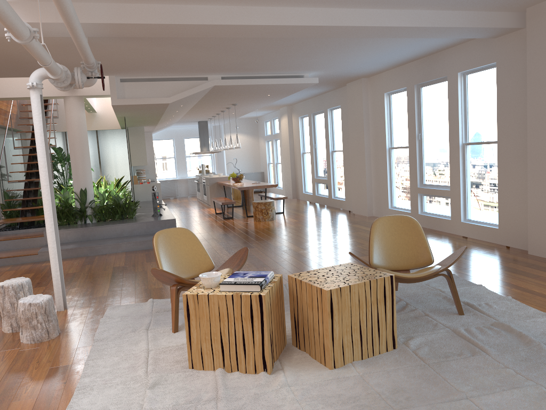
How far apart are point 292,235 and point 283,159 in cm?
684

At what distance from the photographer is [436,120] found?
290 inches

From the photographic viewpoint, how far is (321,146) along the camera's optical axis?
1200 cm

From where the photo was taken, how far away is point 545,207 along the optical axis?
5.29 metres

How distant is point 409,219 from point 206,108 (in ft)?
25.5

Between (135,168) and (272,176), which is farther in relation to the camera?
(272,176)

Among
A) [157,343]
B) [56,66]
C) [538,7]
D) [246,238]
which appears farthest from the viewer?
[246,238]

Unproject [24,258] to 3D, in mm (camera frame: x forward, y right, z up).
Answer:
(6993, -3679, -792)

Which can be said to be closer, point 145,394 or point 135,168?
point 145,394

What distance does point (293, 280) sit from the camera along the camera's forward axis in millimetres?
3270

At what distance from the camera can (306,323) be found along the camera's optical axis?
10.4ft

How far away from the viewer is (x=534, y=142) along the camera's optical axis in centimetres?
536

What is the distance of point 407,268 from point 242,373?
187cm

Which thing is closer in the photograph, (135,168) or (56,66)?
(56,66)

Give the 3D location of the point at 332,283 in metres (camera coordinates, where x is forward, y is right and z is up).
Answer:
(3.05, 0.38, -0.51)

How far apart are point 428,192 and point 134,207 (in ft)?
17.2

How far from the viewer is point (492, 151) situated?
6.28 m

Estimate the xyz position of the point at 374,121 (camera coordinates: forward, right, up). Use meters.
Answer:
(9.11, 1.95, 1.60)

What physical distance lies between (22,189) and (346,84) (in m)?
6.68

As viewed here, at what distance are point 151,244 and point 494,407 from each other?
593 centimetres

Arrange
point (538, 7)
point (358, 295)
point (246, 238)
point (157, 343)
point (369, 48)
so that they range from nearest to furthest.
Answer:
point (358, 295) → point (157, 343) → point (538, 7) → point (369, 48) → point (246, 238)

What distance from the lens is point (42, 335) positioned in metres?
3.78

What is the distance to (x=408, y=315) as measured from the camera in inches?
149
